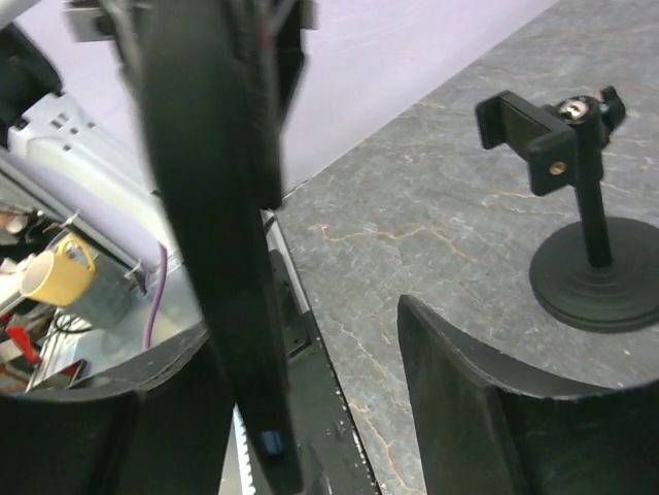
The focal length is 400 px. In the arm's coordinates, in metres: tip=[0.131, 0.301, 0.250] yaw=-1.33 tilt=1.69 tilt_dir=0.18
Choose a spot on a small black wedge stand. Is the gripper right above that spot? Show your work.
Small black wedge stand: pixel (593, 273)
Where the gripper would land: (489, 489)
Gap right in the picture ≈ 0.132 m
Gap up in the picture ≈ 0.131 m
Picture right, in the arm's axes = (cos(yaw), sin(yaw)) = (cos(-1.33), sin(-1.33)) = (0.238, -0.971)
Picture up, in the arm's axes = (-sin(yaw), cos(yaw)) = (0.971, 0.238)
Move = gap right × picture right + gap up × picture up = 0.132 × (0.238, -0.971) + 0.131 × (0.971, 0.238) = (0.159, -0.097) m
Goal = tip + move = (0.131, 0.301) + (0.159, -0.097) = (0.290, 0.204) m
Distance to move = √(0.159² + (-0.097)²) = 0.186 m
Lined up (within 0.02 m)? 0.186 ≥ 0.02, so no
